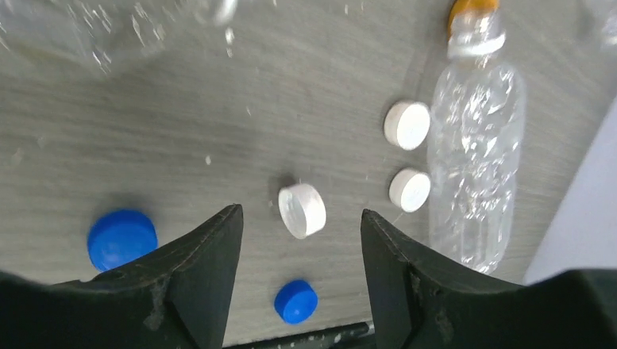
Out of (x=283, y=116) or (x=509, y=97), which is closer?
(x=283, y=116)

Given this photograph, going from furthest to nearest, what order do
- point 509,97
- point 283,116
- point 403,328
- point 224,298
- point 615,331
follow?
point 509,97 → point 283,116 → point 224,298 → point 403,328 → point 615,331

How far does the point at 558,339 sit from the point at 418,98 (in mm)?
231

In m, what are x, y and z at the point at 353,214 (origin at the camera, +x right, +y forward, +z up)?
(0.034, 0.256, -0.030)

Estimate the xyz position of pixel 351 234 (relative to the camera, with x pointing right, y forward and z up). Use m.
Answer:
(0.033, 0.262, -0.046)

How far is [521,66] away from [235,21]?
267 millimetres

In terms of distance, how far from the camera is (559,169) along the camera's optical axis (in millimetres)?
436

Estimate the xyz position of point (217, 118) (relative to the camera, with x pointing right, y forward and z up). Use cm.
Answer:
(-4.7, 17.5, 2.9)

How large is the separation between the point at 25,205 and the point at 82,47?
0.071m

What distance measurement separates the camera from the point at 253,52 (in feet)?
0.568

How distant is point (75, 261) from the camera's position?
162mm

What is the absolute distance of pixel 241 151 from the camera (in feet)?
0.618

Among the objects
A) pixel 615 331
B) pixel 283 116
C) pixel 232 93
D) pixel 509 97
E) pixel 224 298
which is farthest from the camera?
pixel 509 97

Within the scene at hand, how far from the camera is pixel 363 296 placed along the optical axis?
11.80 inches

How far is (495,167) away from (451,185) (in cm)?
3.4

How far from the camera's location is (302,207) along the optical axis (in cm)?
19.6

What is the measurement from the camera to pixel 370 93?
223 millimetres

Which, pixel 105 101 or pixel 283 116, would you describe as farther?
pixel 283 116

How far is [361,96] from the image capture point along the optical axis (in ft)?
0.722

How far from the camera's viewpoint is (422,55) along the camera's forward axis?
0.236 metres

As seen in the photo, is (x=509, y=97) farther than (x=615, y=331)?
Yes

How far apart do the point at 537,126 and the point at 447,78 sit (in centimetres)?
20.2

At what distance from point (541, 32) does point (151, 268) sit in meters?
0.362
